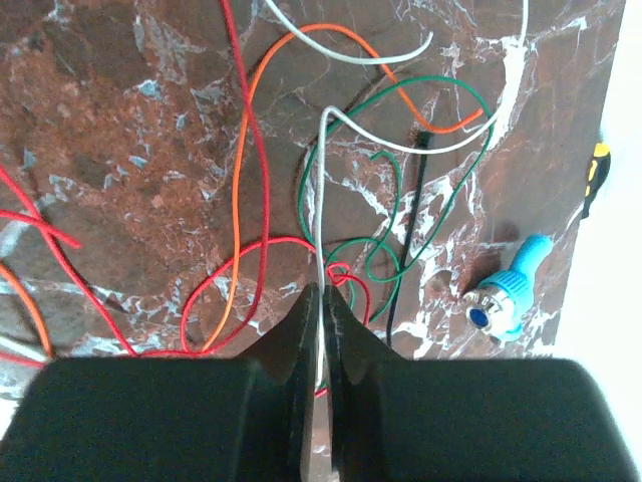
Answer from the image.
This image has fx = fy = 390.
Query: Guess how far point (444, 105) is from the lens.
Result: Roughly 202 mm.
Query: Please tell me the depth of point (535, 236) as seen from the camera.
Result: Roughly 311 mm.
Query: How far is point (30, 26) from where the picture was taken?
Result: Roughly 101 mm.
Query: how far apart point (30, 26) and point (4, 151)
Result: Roughly 34 mm.
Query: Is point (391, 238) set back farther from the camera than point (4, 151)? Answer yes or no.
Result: Yes.
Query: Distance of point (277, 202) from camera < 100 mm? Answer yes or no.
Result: No.
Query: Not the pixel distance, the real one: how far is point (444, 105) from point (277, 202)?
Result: Roughly 104 mm.
